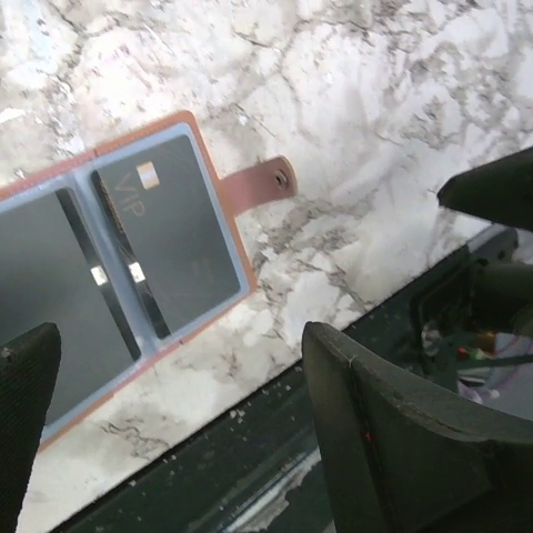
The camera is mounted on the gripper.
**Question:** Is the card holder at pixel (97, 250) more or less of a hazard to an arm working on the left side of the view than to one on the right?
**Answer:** more

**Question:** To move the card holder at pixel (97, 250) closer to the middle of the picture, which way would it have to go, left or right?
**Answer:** right

